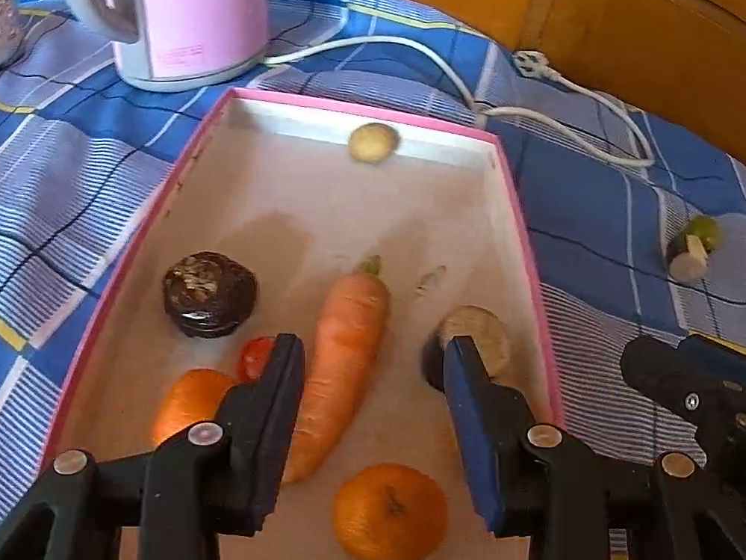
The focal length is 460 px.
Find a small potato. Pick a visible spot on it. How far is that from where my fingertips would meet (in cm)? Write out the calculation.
Where the fingertips would meet: at (370, 345), depth ~ 13.1 cm
Small potato: at (371, 143), depth ~ 29.2 cm
Ahead = object depth - fingertip depth = 29.2 - 13.1 = 16.1 cm
Right of the fingertips ~ 0.0 cm
Down from the fingertips ~ -8.7 cm
Straight-line distance = sqrt(ahead**2 + right**2 + down**2) = sqrt(16.1**2 + 0.0**2 + (-8.7)**2) = 18.3 cm
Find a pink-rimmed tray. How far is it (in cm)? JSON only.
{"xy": [457, 228], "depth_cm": 27.2}
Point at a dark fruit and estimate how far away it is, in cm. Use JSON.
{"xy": [210, 294], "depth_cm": 18.4}
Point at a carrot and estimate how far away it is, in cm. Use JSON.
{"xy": [345, 347], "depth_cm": 17.6}
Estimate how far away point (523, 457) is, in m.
0.072
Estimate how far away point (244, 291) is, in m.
0.192
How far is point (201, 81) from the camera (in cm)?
33.5
